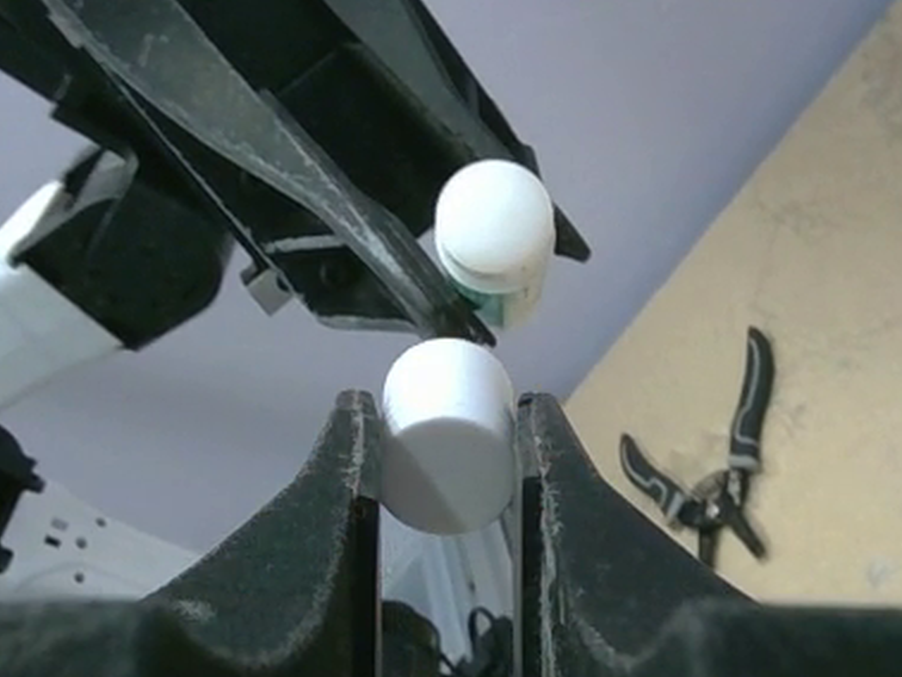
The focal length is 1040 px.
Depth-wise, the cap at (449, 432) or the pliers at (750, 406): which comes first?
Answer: the cap
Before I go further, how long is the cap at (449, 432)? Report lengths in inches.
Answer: 1 in
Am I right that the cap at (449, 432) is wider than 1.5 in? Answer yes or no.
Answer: no
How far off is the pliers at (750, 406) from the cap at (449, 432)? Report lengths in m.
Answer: 0.53 m
